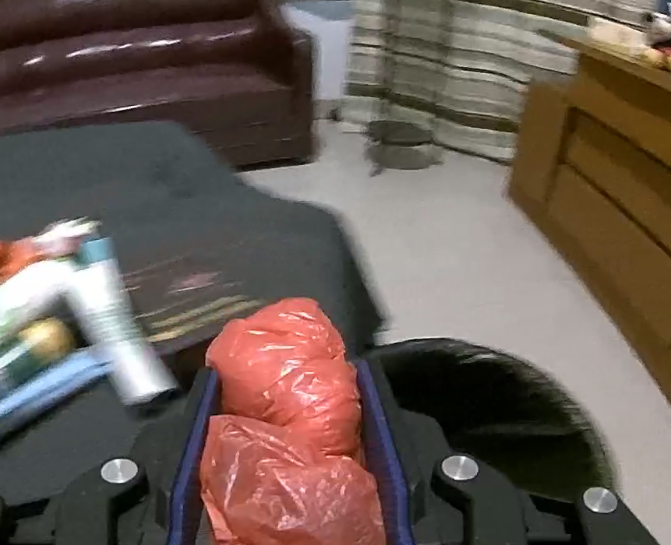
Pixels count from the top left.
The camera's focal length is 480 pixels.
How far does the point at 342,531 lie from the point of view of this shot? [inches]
3.2
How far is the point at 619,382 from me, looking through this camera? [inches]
38.8
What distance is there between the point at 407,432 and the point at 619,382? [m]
1.147
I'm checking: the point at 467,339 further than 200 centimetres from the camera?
No
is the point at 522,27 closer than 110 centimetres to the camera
No
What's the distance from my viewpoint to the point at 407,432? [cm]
8.9
